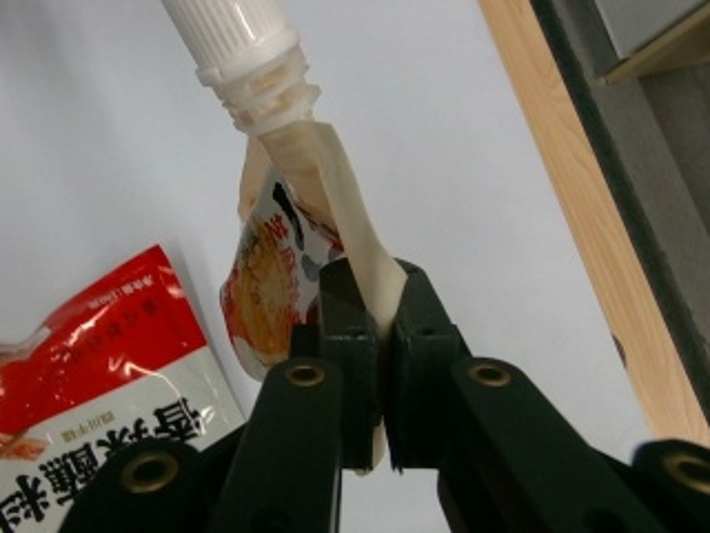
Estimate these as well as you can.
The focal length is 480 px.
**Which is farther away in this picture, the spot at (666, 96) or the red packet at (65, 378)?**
spot at (666, 96)

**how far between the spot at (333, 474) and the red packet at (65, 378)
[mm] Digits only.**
245

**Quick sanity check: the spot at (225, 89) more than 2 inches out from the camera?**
Yes

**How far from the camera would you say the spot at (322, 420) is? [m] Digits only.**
0.060

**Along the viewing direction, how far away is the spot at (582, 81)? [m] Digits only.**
1.382

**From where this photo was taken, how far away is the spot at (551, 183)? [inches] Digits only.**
17.7

